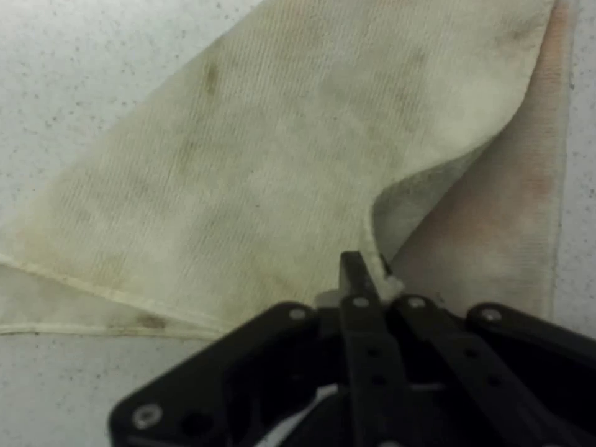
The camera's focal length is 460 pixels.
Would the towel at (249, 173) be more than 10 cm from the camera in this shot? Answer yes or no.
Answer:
yes
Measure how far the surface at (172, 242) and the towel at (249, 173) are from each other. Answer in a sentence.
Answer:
Going straight from the surface at (172, 242) to the towel at (249, 173) covers 4.7 cm.
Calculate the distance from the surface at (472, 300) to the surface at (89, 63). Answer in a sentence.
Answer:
The vector from the surface at (472, 300) to the surface at (89, 63) has a length of 21.6 cm.
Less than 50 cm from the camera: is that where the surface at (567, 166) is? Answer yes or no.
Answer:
yes
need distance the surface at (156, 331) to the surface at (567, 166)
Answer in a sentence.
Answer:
Measured point to point, the surface at (156, 331) and the surface at (567, 166) are 20.6 cm apart.
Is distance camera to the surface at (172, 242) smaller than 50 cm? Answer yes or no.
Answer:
yes
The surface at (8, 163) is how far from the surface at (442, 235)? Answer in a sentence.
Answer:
distance from the surface at (442, 235) to the surface at (8, 163) is roughly 21.4 cm
